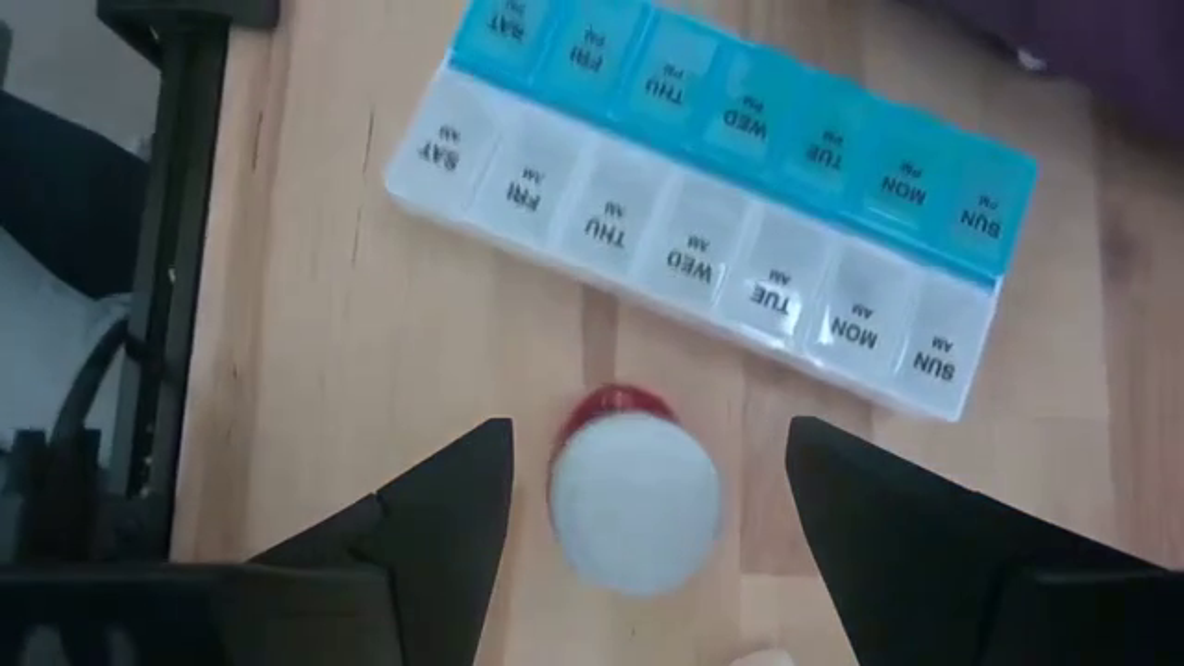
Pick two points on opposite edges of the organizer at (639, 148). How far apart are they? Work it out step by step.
Real size ≈ 18.4 cm
Edge pixels: (439, 69), (996, 294)
Size in the image = √((996 - 439)² + (294 - 69)²) = 601 px
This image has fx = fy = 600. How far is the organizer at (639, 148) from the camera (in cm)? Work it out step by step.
Depth = focal length · real size / size in the image = 600 · 18.4 / 601 = 18.4 cm
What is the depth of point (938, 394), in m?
0.177
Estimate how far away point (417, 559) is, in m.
0.063
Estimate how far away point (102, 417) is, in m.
0.193
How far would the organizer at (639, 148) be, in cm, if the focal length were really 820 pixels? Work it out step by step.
Depth = focal length · real size / size in the image = 820 · 18.4 / 601 = 25.1 cm
